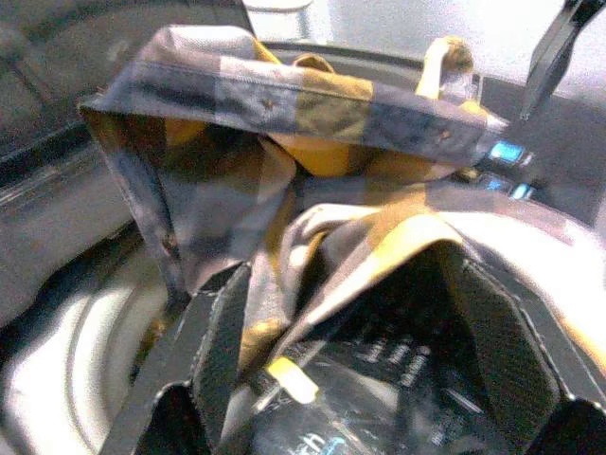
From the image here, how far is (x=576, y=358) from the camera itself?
7.0 cm

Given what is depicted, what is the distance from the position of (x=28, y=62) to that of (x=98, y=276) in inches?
6.95

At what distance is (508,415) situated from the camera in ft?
0.26

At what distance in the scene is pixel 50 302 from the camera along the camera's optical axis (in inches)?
12.34

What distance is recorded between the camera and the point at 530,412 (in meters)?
0.07

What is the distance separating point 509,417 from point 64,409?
296mm

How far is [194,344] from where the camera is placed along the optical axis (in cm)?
7.3

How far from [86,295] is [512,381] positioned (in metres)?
0.34

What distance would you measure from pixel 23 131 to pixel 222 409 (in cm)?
32.1

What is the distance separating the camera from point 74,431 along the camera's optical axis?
0.26 m

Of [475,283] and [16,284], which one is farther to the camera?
[16,284]

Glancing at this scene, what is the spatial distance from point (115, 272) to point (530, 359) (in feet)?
1.13

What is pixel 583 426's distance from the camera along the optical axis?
6.5 cm

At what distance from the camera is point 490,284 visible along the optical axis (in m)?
0.09

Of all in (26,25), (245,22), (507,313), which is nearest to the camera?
(507,313)

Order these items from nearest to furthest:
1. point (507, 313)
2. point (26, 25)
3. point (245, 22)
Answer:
point (507, 313) < point (26, 25) < point (245, 22)

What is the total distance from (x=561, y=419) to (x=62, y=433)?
0.29m

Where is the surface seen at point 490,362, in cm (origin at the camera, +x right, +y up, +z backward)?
(4.3, -3.1, -8.9)

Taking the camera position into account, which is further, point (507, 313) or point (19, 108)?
point (19, 108)

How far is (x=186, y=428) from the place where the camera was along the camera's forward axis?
0.231 feet

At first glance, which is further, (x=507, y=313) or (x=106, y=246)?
(x=106, y=246)

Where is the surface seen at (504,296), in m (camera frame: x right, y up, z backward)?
(0.043, -0.015, -0.084)

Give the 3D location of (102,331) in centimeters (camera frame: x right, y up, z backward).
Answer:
(-16.8, -8.7, -31.9)
